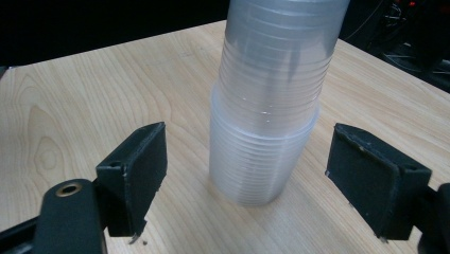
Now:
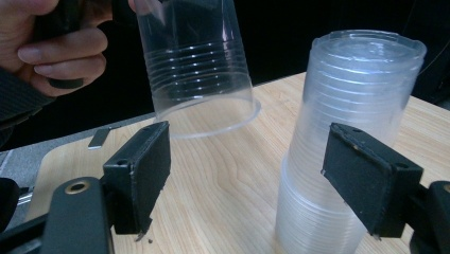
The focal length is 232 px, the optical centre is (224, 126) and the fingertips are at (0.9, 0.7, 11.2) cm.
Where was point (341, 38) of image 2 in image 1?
out of view
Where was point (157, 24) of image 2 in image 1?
out of view
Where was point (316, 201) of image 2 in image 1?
[250, 129]
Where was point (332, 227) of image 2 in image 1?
[266, 156]
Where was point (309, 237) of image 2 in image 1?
[242, 171]
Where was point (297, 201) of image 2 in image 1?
[230, 132]
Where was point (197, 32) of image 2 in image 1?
out of view
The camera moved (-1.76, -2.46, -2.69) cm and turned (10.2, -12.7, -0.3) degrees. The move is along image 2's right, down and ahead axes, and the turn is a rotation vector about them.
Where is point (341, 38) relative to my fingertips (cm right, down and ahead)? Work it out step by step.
Match in image 1: out of view, so can't triangulate
Depth ≈ 12.4 cm
Right of the camera = (x − centre x) × depth / focal length = (341 − 224) × 12.4 / 232 = 6.3 cm
Down from the camera = (y − centre y) × depth / focal length = (38 − 126) × 12.4 / 232 = -4.7 cm
From the fingertips = (right, down, depth) − fingertips = (6.3, -4.7, 12.4) − (0.9, 0.7, 11.2) = (5.4, -5.4, 1.2) cm
Between the fingers? no
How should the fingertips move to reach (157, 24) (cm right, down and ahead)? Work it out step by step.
Match in image 1: out of view, so can't triangulate
Depth ≈ 12.2 cm
Right of the camera = (x − centre x) × depth / focal length = (157 − 224) × 12.2 / 232 = -3.5 cm
Down from the camera = (y − centre y) × depth / focal length = (24 − 126) × 12.2 / 232 = -5.4 cm
From the fingertips = (right, down, depth) − fingertips = (-3.5, -5.4, 12.2) − (0.9, 0.7, 11.2) = (-4.4, -6.1, 1.0) cm
Between the fingers? no
